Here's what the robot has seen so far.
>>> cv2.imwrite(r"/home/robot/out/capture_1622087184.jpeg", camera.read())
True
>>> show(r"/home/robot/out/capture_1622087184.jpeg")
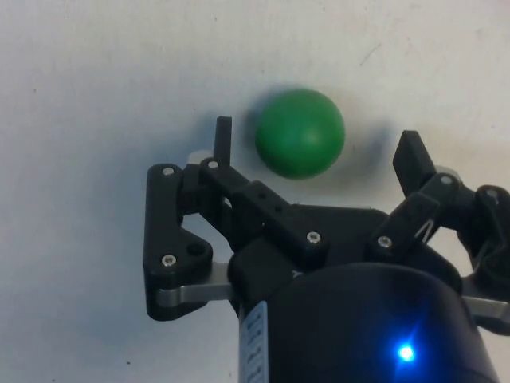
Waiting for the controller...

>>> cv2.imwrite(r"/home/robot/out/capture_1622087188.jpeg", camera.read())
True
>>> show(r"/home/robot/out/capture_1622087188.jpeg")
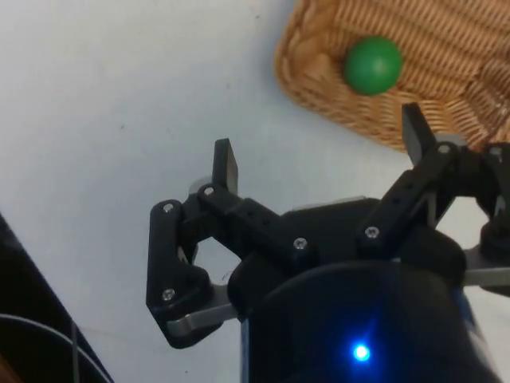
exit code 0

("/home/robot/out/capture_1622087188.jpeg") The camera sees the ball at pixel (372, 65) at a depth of 36 centimetres.
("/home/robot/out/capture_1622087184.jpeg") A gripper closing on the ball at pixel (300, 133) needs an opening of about 4 centimetres.
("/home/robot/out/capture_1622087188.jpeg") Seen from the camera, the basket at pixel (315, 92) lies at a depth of 37 centimetres.
